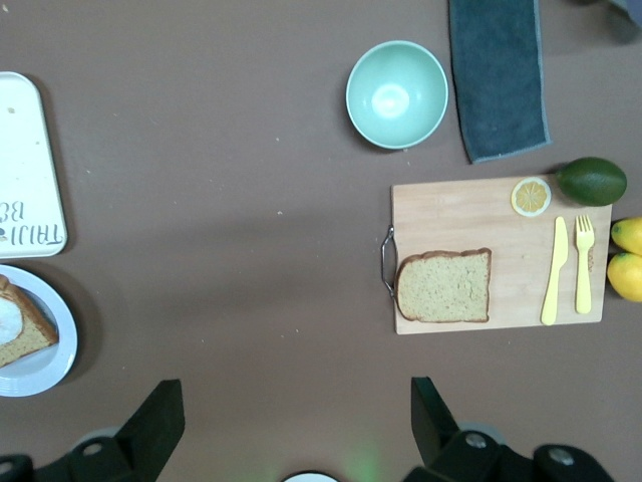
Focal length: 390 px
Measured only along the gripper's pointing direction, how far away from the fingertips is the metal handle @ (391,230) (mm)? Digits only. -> 432
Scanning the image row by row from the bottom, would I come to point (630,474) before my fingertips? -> yes
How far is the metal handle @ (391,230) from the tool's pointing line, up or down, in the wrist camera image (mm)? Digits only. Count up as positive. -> 28
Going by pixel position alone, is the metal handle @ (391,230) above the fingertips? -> yes
